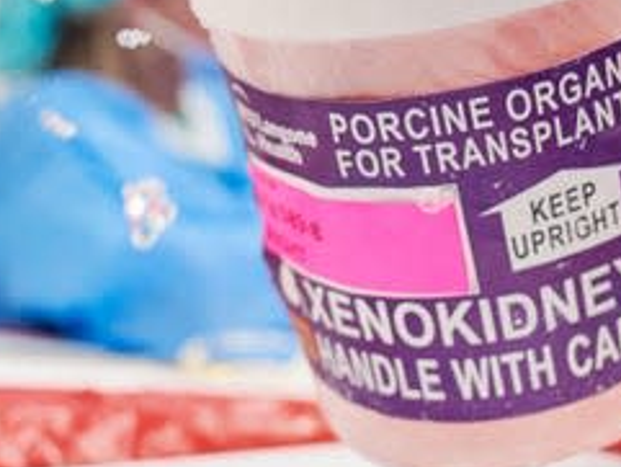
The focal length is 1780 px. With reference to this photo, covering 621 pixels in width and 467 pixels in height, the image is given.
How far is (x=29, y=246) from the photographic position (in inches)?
74.3

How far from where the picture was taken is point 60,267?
186 centimetres

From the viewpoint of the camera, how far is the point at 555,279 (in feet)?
1.97

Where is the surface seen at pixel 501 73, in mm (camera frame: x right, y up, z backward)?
(62, 52, -577)

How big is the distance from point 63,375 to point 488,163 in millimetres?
798

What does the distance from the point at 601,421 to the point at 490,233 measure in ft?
0.30

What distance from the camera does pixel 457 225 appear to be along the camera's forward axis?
587mm

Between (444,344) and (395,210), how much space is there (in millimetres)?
52

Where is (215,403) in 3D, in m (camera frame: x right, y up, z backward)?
(-0.05, -0.09, -0.96)

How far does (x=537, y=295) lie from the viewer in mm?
602

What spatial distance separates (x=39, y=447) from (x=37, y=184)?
1.05m

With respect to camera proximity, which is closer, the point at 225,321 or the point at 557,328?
the point at 557,328

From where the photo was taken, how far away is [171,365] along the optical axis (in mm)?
1661

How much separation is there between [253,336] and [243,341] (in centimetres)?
3

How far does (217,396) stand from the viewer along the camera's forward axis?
3.33ft

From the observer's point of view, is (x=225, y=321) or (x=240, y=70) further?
(x=225, y=321)

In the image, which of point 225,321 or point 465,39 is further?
point 225,321

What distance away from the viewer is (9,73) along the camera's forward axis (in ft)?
8.06

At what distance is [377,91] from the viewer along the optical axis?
0.58m

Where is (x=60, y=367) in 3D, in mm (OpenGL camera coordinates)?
(-191, -103, -1433)

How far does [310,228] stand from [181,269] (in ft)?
4.16
